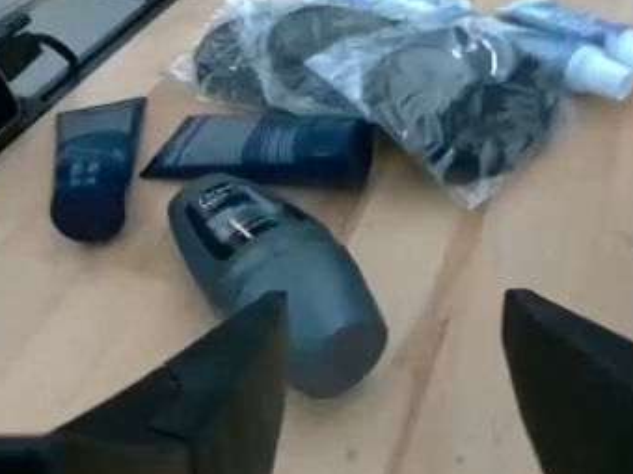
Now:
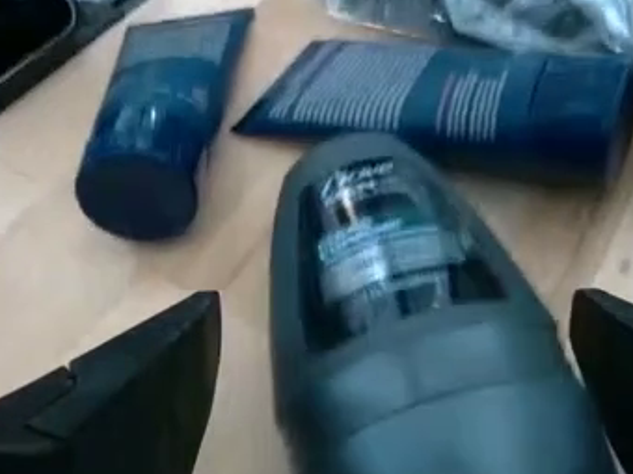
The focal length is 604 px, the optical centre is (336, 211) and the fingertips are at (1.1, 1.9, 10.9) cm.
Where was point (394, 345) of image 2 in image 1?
[258, 244]
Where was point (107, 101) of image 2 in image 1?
[58, 161]
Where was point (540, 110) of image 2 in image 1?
[313, 147]
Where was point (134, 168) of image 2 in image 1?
[88, 197]
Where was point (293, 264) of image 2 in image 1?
[194, 236]
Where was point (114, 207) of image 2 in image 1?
[77, 222]
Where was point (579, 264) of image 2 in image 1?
[344, 228]
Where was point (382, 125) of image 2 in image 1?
[232, 162]
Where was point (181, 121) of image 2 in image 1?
[110, 169]
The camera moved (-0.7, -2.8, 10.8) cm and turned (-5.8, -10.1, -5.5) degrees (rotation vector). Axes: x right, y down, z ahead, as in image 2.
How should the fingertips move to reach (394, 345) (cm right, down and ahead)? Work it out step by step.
In image 1: (258, 244)
Lens distortion: small
With the camera's turn undone = (258, 244) rotated by (5.8, 10.1, 5.5) degrees = (365, 180)
Parallax in y = 180 - 345 = -165 px
Pixels from centre = 180 - 211 = -31 px
Depth = (focal length * move down - pixels from centre * move ahead) / parallax = (604 * (-2.8) - (-31) * 10.8) / (-165) = (-1691.2 - (-334.8)) / (-165) = -1356.4 / (-165) = 8.2 cm
Right of the camera = (x - centre x) * depth / focal length = (394 - 336) * 8.2 / 604 = 0.8 cm
Down from the camera = (y - centre y) * depth / focal length = (345 - 211) * 8.2 / 604 = 1.8 cm
Offset = (right, down, depth) - fingertips = (0.8, 1.8, 8.2) - (1.1, 1.9, 10.9) = (-0.3, -0.1, -2.7) cm
Between the fingers? maybe
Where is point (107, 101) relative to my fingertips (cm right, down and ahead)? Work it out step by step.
In image 1: (58, 161)
Lens distortion: small
With the camera's turn undone = (58, 161) rotated by (5.8, 10.1, 5.5) degrees = (184, 83)
Parallax in x = 184 - 107 = 77 px
Pixels from centre = 184 - 336 = -152 px
Depth = (focal length * move right - pixels from centre * move ahead) / parallax = (604 * (-0.7) - (-152) * 10.8) / 77 = (-422.8 - (-1641.6)) / 77 = 1218.8 / 77 = 15.8 cm
Right of the camera = (x - centre x) * depth / focal length = (107 - 336) * 15.8 / 604 = -6.0 cm
Down from the camera = (y - centre y) * depth / focal length = (101 - 211) * 15.8 / 604 = -2.9 cm
Offset = (right, down, depth) - fingertips = (-6.0, -2.9, 15.8) - (1.1, 1.9, 10.9) = (-7.1, -4.8, 4.9) cm
Between the fingers? no
